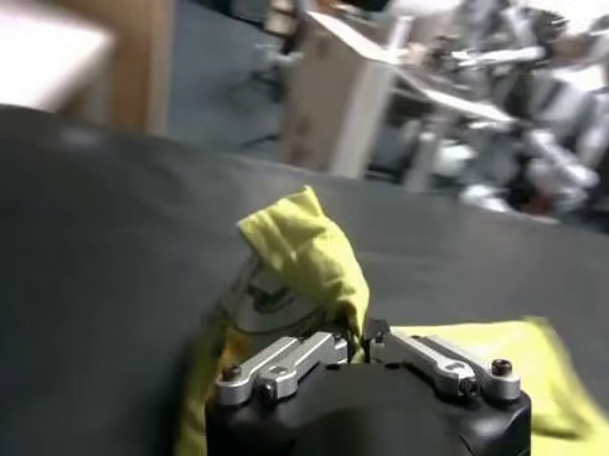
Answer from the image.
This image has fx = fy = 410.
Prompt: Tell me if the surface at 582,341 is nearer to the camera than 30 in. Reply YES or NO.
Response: YES.

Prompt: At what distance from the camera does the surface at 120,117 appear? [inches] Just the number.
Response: 41.6

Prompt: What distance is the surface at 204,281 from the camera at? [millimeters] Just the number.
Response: 383

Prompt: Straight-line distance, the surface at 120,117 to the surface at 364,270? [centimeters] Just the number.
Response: 85.1

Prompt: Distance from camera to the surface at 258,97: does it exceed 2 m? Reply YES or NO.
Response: YES.

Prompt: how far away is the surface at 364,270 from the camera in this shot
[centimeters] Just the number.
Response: 47.5

